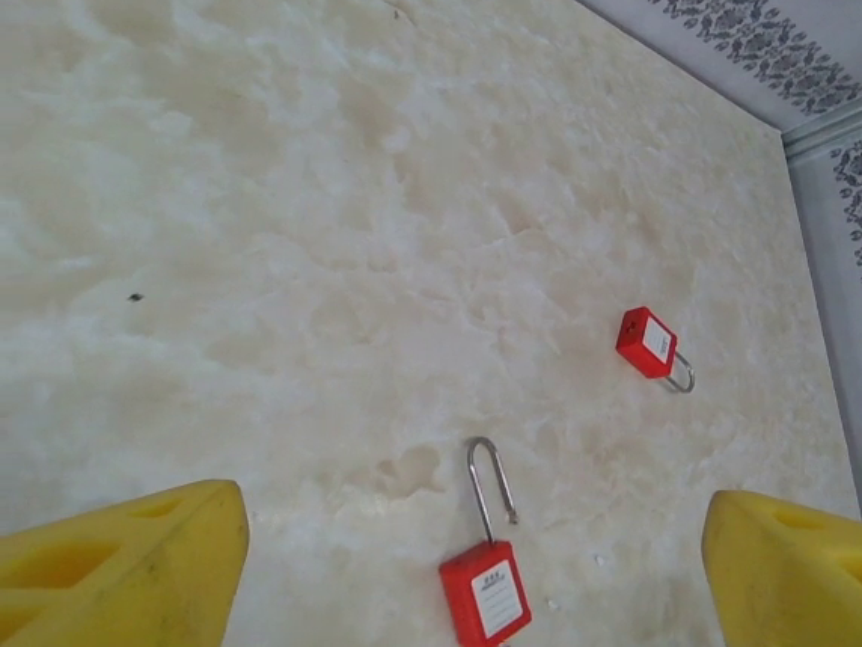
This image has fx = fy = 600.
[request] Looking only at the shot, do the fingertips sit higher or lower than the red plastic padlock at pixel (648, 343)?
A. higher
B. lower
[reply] B.
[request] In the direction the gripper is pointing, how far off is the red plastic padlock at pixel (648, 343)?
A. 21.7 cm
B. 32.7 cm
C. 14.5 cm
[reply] B.
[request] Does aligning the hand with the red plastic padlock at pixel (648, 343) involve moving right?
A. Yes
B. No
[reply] A.
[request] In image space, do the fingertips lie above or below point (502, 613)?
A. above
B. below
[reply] A.
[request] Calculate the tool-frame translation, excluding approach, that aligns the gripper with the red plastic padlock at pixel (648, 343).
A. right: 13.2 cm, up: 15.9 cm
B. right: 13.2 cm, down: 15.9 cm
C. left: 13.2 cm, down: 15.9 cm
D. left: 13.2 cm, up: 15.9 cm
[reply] B.
